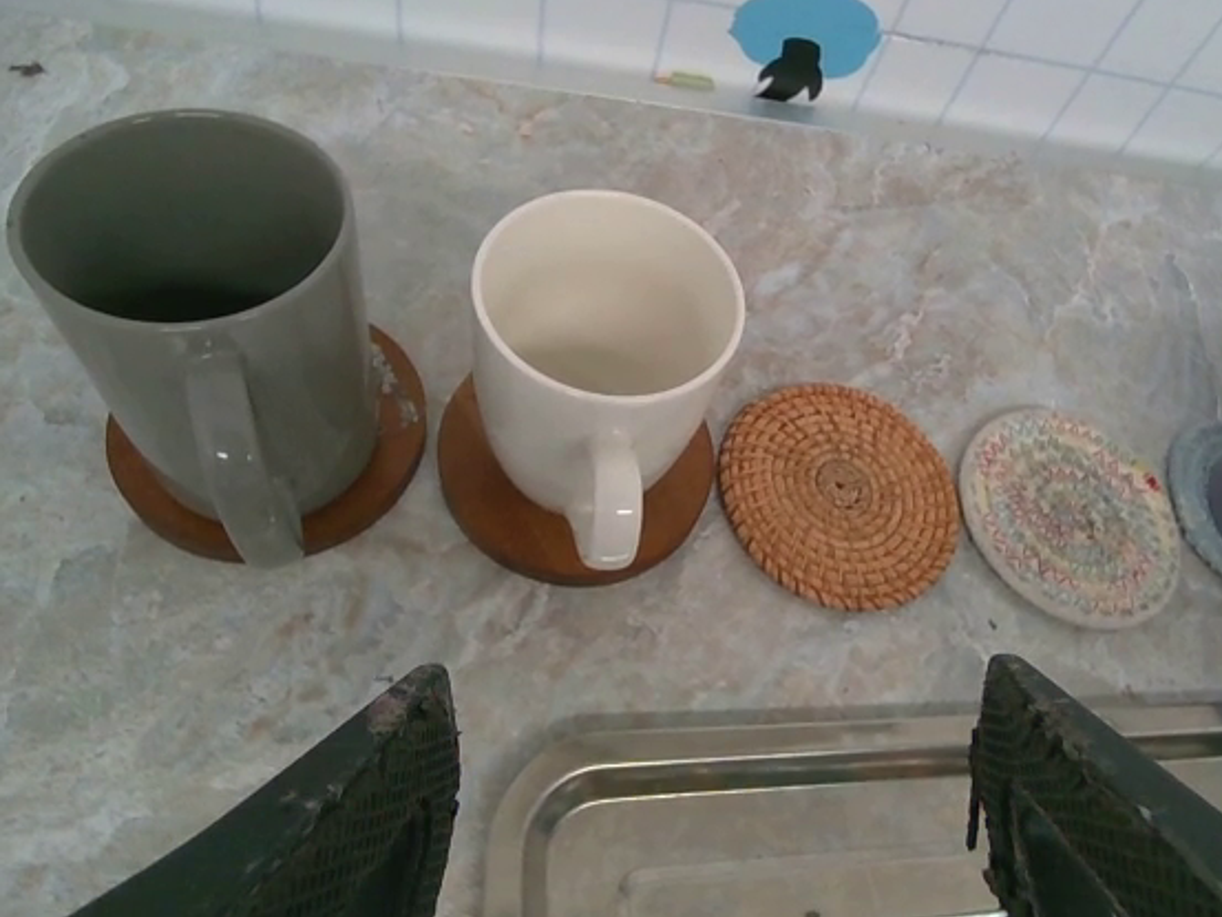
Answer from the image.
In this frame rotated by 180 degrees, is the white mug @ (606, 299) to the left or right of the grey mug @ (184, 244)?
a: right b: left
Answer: b
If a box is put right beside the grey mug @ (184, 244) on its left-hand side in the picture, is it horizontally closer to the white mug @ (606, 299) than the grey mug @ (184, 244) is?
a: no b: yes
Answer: a
